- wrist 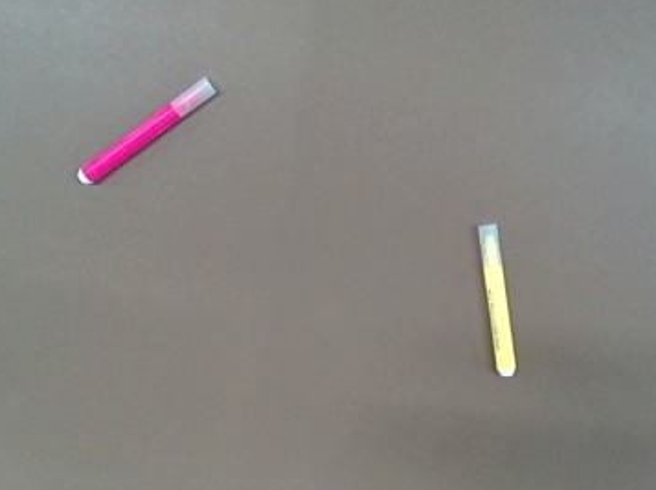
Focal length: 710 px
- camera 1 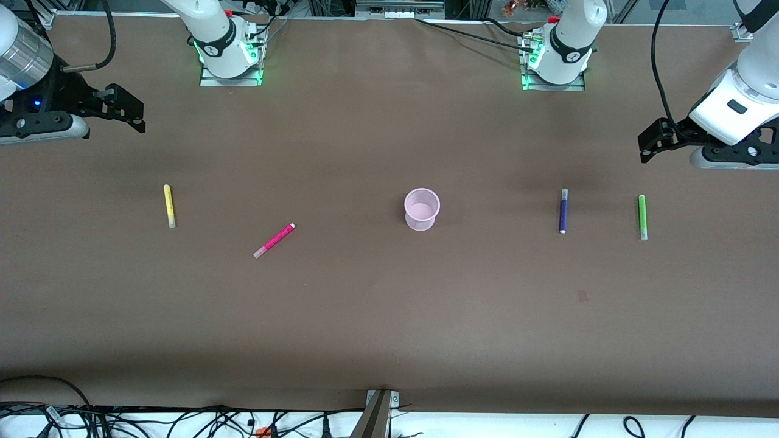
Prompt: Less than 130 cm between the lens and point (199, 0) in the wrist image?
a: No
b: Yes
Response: b

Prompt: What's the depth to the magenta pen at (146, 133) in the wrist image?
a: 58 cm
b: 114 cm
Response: a

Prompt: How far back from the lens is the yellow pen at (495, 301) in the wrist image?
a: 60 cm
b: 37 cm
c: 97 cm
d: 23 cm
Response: a

